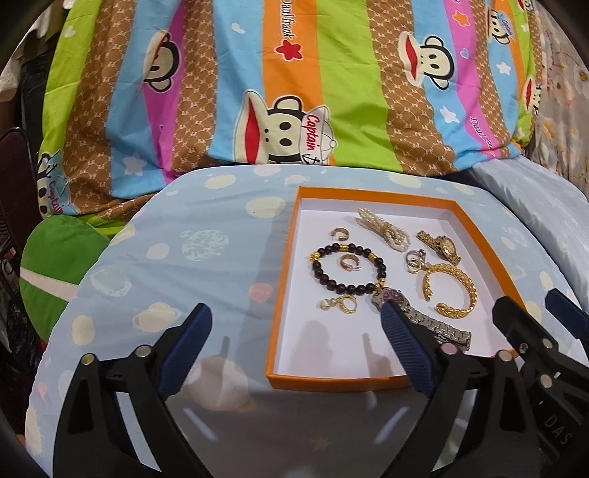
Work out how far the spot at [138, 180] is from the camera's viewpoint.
0.435 metres
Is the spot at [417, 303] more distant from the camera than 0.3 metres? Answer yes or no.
no
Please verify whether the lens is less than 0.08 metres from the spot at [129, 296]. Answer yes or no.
no
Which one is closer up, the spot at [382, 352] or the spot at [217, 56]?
the spot at [382, 352]
